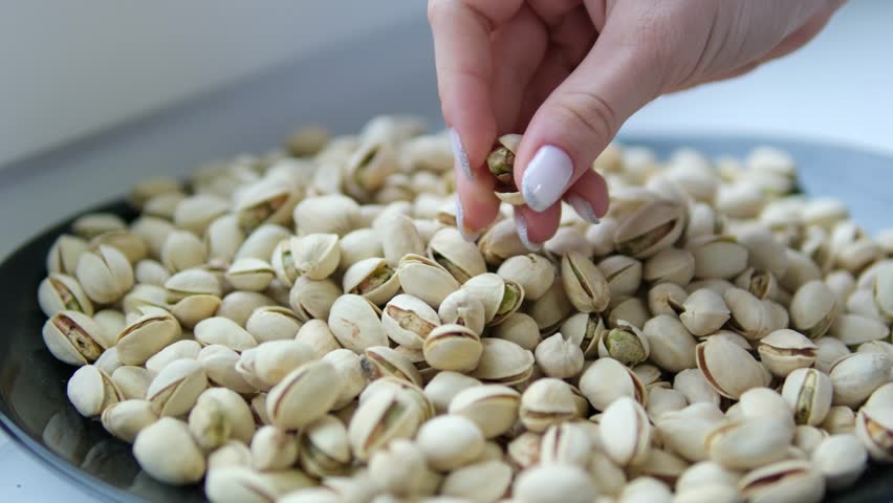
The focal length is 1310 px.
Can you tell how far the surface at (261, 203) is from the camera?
38.8 centimetres

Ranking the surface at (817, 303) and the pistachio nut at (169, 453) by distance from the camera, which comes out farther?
the surface at (817, 303)

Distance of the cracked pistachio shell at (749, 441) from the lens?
28.6 centimetres

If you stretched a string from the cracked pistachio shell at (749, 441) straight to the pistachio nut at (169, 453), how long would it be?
12.8 centimetres

